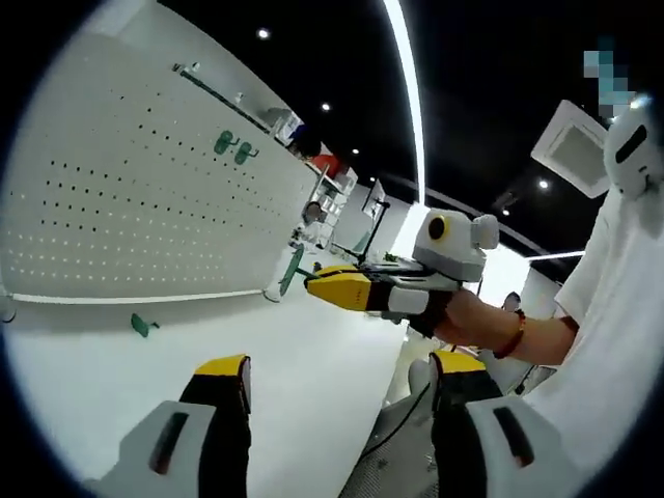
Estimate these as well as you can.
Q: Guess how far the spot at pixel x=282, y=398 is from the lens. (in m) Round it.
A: Roughly 0.3 meters from the viewpoint.
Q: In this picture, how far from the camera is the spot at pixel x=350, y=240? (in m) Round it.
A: About 5.4 meters.
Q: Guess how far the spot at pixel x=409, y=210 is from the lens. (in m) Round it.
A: Close to 5.4 meters.
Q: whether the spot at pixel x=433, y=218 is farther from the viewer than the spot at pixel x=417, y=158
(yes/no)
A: no
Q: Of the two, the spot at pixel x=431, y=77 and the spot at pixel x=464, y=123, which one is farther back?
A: It would be the spot at pixel x=464, y=123.
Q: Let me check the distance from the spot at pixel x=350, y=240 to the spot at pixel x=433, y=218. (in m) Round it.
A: Straight line: 5.2 meters.
